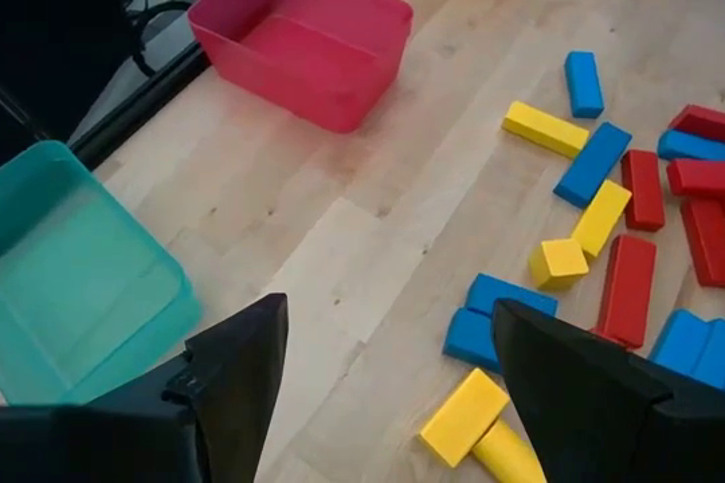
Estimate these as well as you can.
Moving the small yellow rectangular block seen at [600, 215] which way, right or left, would make it less off-centre in the picture?
[A] left [B] right
A

On which side of the small yellow rectangular block seen at [600, 215], right or left as the camera sees it, should a brace go so it doesn't tip when the gripper pulls it sideways?
[A] right [B] left
B

